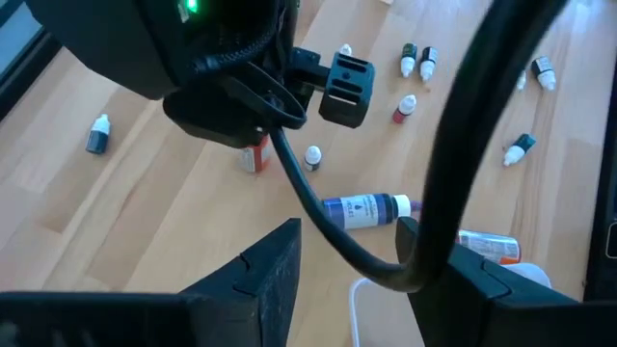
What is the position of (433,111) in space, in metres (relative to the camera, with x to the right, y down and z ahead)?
(0.161, -0.086, 0.409)

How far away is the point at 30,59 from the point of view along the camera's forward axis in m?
0.387

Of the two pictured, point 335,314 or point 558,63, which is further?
point 558,63

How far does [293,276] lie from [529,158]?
42.1 centimetres

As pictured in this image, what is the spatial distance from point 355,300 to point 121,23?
31.8 centimetres

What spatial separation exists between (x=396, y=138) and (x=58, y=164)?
410 millimetres

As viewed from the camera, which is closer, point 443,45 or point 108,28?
point 108,28

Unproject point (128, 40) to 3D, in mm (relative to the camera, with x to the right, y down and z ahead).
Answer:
(-64, -48, 108)

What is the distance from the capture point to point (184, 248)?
345mm

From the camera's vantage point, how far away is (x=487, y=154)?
394 mm

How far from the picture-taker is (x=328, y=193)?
0.371m

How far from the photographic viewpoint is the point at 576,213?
377 mm

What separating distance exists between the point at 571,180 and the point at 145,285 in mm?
521

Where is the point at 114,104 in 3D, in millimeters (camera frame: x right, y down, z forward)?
(-249, -91, 391)

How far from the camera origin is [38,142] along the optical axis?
371mm

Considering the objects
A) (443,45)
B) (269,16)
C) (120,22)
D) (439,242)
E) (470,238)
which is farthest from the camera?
(443,45)

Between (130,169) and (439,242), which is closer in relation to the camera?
(439,242)

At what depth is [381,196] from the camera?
1.122 feet

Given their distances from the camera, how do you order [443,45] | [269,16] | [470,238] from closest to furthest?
[269,16] < [470,238] < [443,45]

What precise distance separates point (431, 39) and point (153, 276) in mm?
470

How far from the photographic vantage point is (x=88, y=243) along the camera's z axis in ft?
1.118

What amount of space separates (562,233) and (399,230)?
385 mm

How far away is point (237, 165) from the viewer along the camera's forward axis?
1.233 ft
